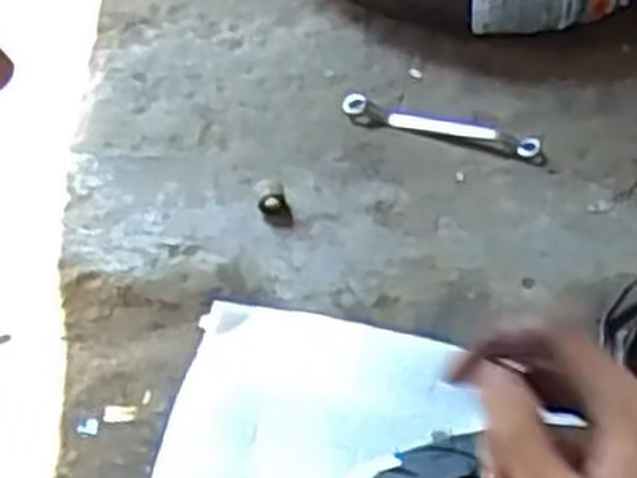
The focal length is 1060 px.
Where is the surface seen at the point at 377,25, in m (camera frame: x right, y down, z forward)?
(0.062, -0.226, 1.111)

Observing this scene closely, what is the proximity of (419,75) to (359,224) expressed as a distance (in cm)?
20.8

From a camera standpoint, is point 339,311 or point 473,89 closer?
point 339,311

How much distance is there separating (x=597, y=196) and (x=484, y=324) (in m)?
0.18

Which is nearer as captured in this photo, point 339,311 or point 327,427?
point 327,427

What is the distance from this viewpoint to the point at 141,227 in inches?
36.94

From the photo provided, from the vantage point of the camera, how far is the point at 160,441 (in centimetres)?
81.5

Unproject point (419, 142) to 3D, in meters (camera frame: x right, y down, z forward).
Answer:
(0.097, -0.092, 1.007)

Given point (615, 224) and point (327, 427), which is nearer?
point (327, 427)

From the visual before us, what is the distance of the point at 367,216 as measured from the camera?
95.4 centimetres

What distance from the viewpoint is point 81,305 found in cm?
90.0

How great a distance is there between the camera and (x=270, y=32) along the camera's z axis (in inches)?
44.17

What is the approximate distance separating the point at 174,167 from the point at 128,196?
5.1 cm

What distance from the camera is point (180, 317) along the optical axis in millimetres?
887

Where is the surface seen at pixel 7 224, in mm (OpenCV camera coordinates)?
(-275, -15, 963)

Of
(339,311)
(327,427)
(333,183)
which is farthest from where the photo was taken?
(333,183)

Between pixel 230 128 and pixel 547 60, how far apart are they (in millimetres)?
336

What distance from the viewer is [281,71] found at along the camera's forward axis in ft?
3.51

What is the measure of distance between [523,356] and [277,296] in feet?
1.58

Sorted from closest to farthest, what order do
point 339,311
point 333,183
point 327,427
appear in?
point 327,427
point 339,311
point 333,183

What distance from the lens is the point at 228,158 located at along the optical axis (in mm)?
993

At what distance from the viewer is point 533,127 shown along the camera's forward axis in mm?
999

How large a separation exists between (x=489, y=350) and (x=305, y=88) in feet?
2.14
